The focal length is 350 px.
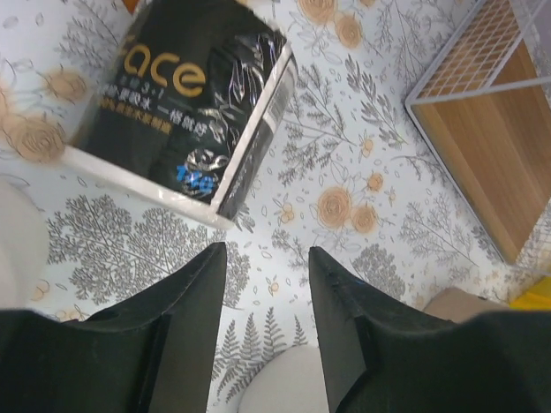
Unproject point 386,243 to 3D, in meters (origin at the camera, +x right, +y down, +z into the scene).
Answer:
(0.118, 0.039, 0.369)

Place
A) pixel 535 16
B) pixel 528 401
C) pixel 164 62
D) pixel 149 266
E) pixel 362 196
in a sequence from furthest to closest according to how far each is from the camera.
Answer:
pixel 535 16, pixel 362 196, pixel 149 266, pixel 164 62, pixel 528 401

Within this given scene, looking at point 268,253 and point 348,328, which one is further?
point 268,253

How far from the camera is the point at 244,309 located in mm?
297

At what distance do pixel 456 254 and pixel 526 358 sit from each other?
44.9 cm

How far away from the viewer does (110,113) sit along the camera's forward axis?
6.10 inches

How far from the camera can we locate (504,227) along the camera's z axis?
45.1 cm

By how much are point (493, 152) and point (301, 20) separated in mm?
286

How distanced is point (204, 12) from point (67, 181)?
14.2cm

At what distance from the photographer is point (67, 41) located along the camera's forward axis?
214mm

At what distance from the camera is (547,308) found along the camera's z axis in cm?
46.2

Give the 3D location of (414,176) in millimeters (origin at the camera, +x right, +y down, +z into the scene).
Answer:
(151, -33, 377)

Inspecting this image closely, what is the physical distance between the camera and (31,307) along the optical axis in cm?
22.2

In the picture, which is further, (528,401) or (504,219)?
(504,219)

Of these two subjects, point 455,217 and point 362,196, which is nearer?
point 362,196

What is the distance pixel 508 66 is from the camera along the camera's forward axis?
1.345 feet

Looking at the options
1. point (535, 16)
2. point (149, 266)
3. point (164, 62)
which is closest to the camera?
point (164, 62)

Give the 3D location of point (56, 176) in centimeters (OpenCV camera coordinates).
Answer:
(-14.2, -1.9, 22.0)

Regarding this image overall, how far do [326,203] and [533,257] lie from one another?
405 mm

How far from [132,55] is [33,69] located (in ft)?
0.326

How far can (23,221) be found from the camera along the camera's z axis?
0.213m

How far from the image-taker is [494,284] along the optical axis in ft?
1.580

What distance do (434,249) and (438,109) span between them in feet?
0.524
